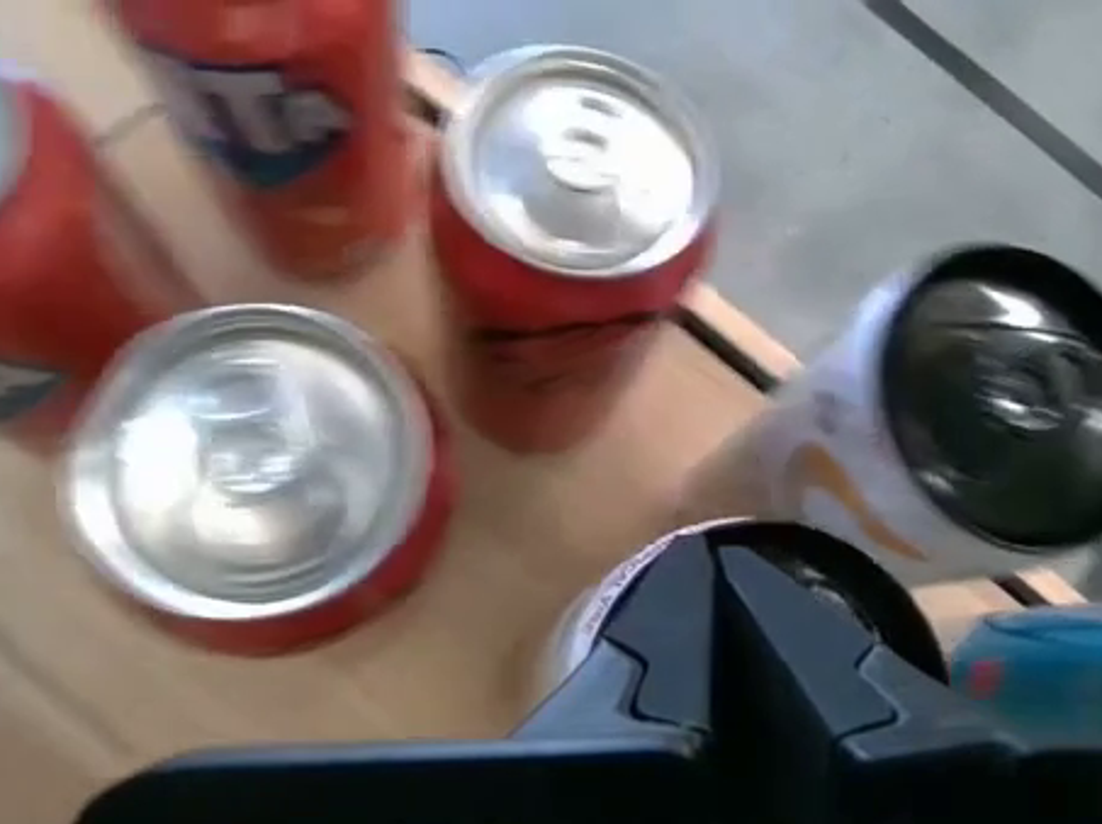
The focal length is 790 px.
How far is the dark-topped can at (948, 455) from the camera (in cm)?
12.9
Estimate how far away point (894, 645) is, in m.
0.117
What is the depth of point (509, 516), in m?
0.266
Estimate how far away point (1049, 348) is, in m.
0.135
